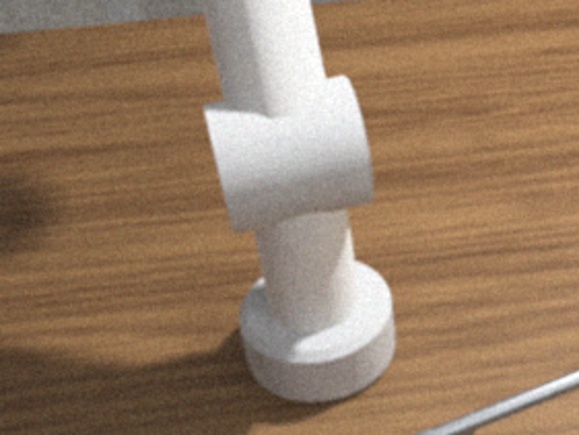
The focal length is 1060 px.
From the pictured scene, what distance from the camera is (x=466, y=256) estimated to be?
58.9cm

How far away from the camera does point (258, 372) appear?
527 mm

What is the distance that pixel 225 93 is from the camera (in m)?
0.461

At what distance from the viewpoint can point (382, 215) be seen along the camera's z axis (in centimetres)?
62.8

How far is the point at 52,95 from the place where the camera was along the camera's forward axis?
0.785 meters
